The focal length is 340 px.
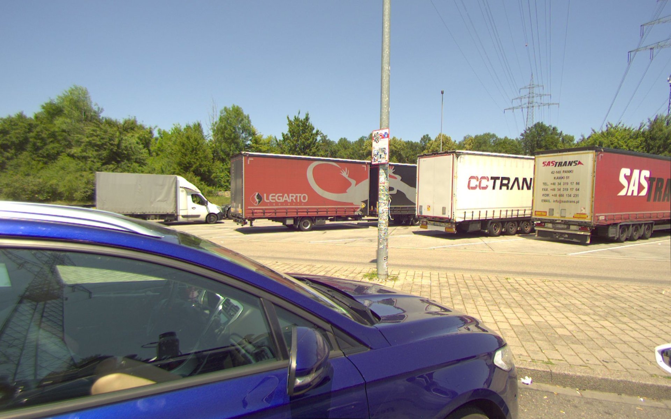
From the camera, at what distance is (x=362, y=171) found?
822 inches

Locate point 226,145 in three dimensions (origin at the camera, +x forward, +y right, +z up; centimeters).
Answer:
(4149, -1338, 773)

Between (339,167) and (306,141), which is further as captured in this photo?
(306,141)

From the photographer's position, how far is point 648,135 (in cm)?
3661

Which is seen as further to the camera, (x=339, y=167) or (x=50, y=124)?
(x=50, y=124)

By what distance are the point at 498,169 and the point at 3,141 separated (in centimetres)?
4866

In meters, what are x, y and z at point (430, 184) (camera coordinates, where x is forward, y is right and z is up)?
(17.00, 4.55, 1.31)

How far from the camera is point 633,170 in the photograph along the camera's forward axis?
52.8ft

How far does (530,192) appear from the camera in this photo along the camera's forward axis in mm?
16173

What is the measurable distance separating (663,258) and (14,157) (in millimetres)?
51935

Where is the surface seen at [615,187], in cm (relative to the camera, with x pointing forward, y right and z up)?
(1538, 1240, 105)

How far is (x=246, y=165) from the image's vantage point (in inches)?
683

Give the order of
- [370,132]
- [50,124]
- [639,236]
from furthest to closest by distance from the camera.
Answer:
[50,124] > [639,236] > [370,132]

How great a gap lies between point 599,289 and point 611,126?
146 feet

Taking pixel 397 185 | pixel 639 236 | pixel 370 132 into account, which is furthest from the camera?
pixel 397 185

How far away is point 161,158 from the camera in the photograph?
38.9m

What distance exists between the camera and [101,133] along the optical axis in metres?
35.9

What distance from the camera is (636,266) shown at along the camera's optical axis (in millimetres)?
9100

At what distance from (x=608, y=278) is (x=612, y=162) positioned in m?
10.3

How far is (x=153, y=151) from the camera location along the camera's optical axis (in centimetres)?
4279

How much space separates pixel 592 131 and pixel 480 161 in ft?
101

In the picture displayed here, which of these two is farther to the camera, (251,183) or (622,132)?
(622,132)

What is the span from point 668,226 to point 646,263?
586 inches
